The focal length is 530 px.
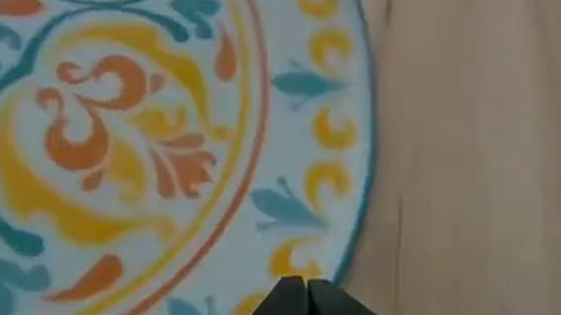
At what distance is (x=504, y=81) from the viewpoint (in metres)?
0.14

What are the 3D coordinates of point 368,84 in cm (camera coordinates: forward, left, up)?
(14.3, -2.3, 1.9)

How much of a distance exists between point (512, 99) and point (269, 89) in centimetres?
6.0

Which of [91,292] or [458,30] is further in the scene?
[458,30]

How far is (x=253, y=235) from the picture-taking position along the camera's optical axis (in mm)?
126

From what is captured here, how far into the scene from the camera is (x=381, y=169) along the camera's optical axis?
13.1 cm

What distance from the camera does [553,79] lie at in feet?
0.44

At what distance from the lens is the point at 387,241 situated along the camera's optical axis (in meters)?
0.12

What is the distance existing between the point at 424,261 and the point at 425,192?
17 mm

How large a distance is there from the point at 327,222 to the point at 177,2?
0.246 ft

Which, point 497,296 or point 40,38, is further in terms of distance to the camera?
point 40,38

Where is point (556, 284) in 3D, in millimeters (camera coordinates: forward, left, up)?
(109, -57, -26)

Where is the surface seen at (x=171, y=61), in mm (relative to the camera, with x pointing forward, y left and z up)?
(145, 29, 25)

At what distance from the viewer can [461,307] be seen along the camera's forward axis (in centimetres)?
11.0

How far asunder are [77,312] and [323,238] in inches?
2.34

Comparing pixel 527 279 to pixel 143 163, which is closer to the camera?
pixel 527 279

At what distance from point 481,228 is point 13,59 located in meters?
0.12

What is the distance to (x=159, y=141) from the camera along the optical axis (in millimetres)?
136

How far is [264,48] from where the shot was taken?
0.15 meters

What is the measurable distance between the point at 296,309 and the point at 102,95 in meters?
0.08

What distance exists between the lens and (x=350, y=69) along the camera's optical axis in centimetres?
14.5
